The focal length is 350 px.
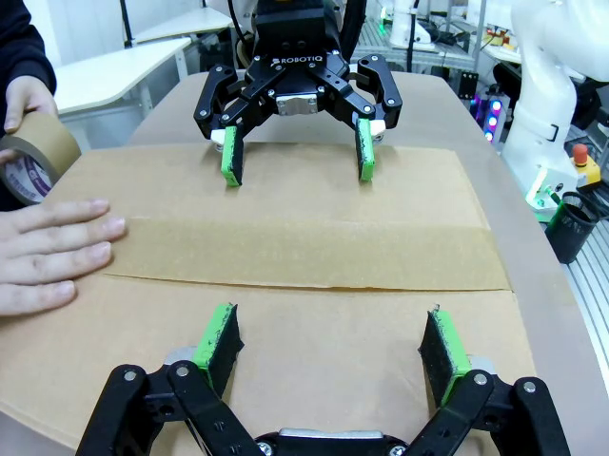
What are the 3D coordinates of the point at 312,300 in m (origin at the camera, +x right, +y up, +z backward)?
(0.004, -0.033, -0.168)

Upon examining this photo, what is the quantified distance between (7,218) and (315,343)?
0.685ft

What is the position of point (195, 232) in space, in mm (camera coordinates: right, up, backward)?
(-67, 0, -205)

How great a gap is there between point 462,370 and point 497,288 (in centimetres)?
9.0

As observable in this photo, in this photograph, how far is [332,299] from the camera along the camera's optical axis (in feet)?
0.551

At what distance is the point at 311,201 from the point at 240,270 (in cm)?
6.8

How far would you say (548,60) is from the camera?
42.1 centimetres

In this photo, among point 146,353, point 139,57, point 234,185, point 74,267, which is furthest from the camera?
point 139,57

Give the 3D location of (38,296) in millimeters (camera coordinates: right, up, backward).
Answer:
(-154, -37, -156)

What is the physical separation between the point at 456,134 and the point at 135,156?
45.7 cm

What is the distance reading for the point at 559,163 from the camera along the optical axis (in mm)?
520

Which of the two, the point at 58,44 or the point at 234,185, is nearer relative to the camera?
the point at 234,185

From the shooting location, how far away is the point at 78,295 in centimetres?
17.1

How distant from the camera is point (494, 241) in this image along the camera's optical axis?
7.44 inches

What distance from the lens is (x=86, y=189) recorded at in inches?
9.50

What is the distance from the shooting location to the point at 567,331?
25.0cm

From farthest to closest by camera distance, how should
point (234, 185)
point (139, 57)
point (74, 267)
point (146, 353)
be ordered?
point (139, 57)
point (234, 185)
point (74, 267)
point (146, 353)

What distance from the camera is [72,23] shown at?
1130 mm

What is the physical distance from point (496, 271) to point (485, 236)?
1.09 inches

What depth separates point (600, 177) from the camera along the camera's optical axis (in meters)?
0.575

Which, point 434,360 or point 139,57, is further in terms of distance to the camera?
point 139,57

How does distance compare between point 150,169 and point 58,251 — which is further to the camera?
point 150,169

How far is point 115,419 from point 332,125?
496 millimetres
